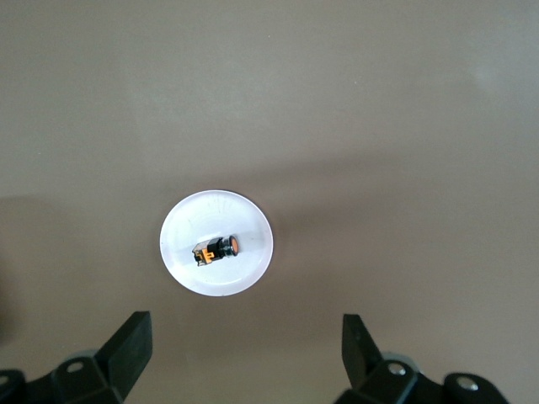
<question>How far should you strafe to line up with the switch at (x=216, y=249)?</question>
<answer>Left: 0.073 m</answer>
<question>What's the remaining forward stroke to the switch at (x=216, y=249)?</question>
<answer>About 0.351 m</answer>
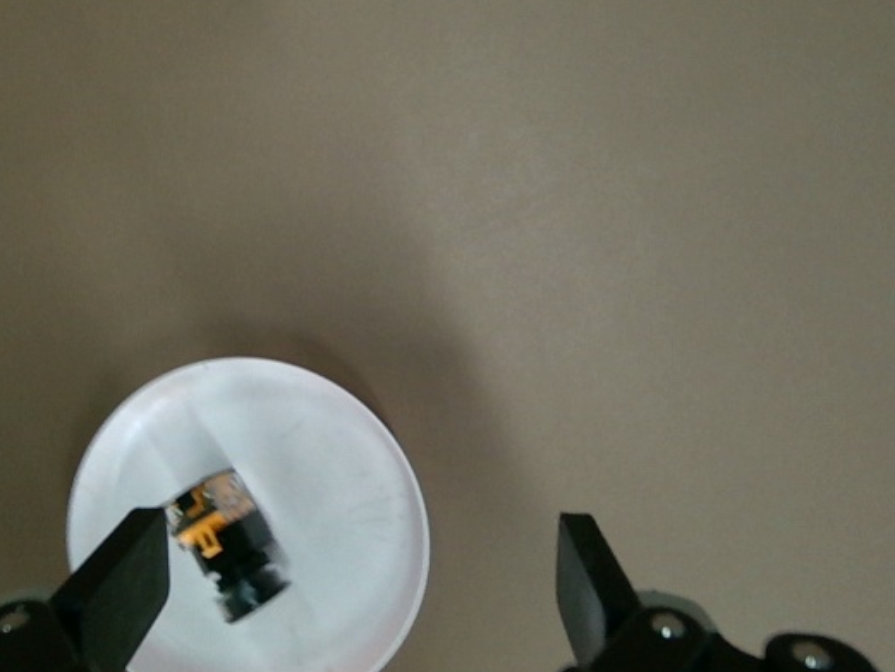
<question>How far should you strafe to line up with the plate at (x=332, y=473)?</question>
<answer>Left: 0.030 m</answer>
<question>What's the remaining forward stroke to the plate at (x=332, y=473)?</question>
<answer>About 0.178 m</answer>
